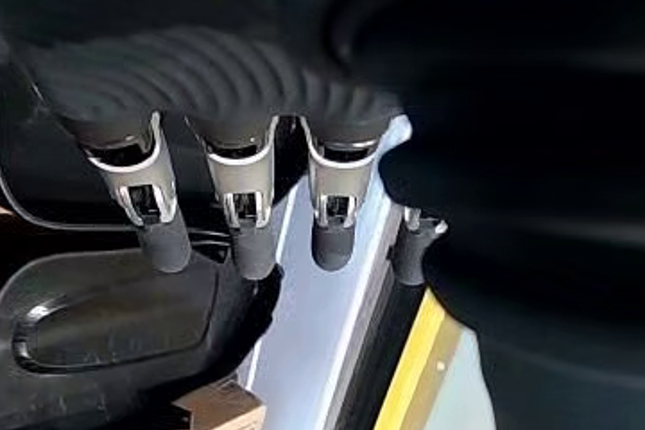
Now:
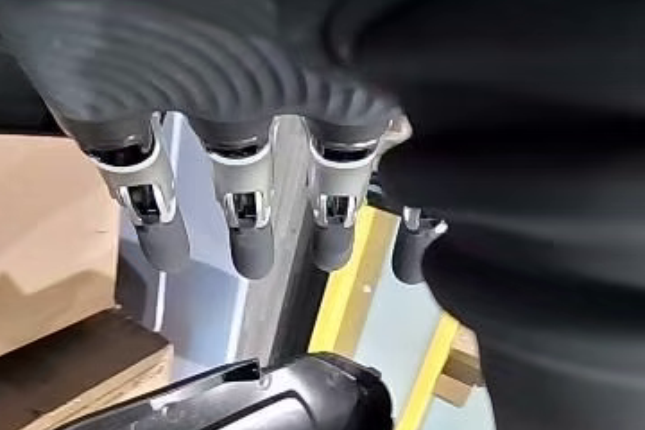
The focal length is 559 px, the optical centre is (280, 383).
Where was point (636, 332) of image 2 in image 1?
on the gripper
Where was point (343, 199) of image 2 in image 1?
on the gripper
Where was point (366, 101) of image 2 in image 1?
on the gripper
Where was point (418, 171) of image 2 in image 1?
on the gripper
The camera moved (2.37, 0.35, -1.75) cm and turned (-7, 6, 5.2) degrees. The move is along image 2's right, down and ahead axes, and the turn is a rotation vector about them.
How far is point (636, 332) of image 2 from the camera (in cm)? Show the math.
Same point in image 1: it moves with the camera, so can't triangulate
Depth by eye ≈ 5.0 cm
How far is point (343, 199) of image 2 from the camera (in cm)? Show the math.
Same point in image 1: it moves with the camera, so can't triangulate
Depth by eye ≈ 16.1 cm
